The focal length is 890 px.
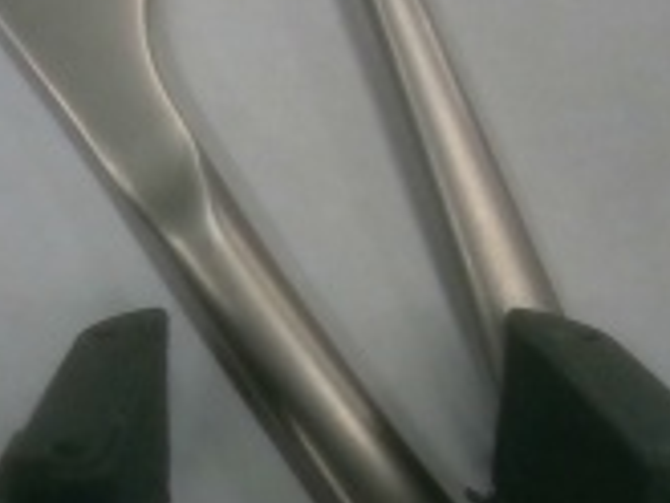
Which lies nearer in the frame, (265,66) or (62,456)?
(62,456)

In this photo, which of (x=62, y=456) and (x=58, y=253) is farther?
(x=58, y=253)

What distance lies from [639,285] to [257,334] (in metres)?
0.050

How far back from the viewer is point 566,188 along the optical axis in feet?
0.388

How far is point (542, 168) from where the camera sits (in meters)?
0.118

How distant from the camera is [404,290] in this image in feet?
0.379

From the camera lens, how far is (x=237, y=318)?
0.369 feet

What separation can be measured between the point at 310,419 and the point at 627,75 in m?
0.061

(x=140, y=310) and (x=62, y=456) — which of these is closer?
(x=62, y=456)

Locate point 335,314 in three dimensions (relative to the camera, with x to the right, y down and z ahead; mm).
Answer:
(0, 8, 115)

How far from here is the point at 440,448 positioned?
0.324 ft

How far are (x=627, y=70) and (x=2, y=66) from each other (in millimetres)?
81

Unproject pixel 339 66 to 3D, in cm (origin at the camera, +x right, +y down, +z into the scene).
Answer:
(0.0, -2.4, 11.7)

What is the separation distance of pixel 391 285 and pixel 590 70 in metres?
0.038

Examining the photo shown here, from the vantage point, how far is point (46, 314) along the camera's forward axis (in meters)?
0.111

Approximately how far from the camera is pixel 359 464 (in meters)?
0.111

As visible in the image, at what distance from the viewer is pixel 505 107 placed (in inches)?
4.66

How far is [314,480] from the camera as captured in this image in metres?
0.112

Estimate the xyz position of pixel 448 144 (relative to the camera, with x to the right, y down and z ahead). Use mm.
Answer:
(14, -14, 117)

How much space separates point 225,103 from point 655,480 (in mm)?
72

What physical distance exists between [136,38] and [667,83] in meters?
0.069
